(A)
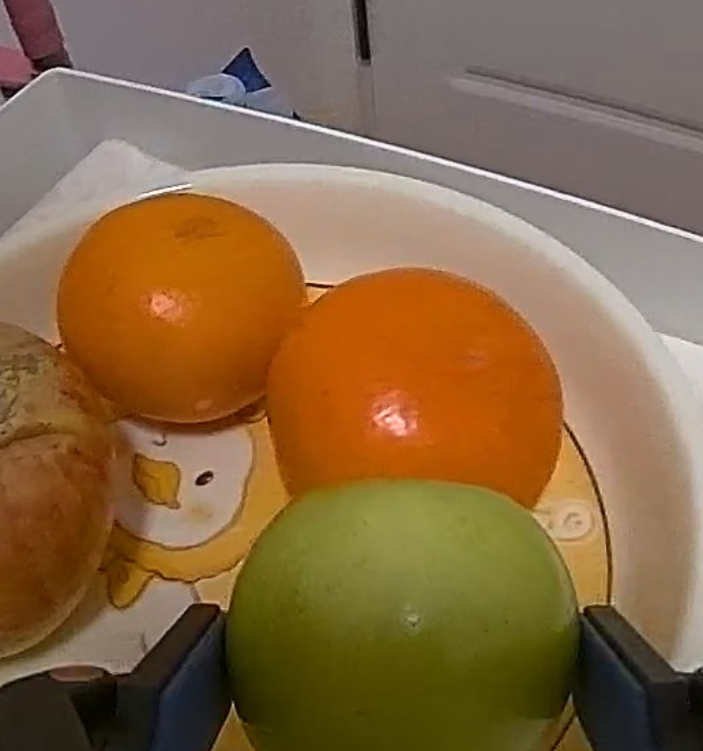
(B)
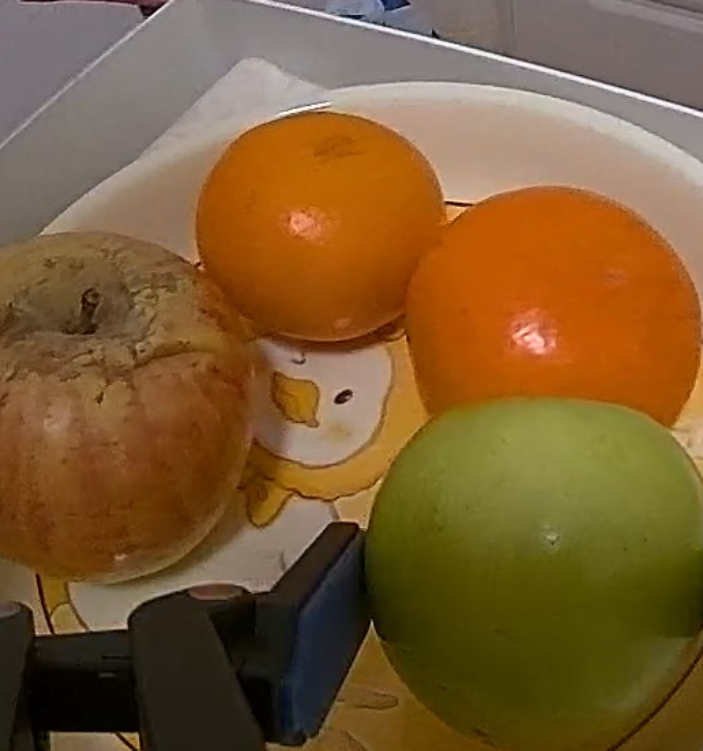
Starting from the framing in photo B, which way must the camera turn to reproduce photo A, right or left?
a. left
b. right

b

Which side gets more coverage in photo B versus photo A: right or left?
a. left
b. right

a

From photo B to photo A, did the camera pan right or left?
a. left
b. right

b

